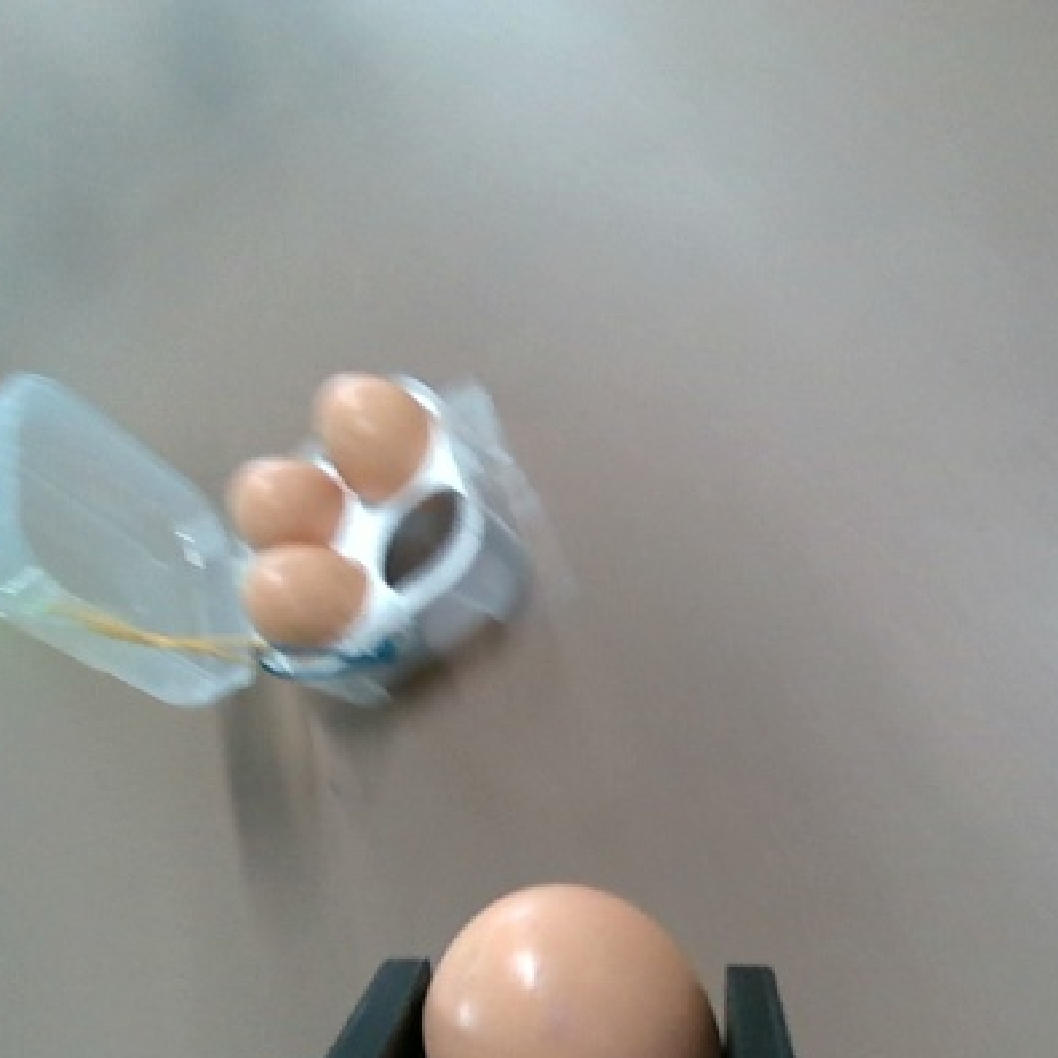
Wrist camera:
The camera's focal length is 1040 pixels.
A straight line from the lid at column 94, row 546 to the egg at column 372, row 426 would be 3.9 in long.
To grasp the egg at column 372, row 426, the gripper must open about 1.9 in.
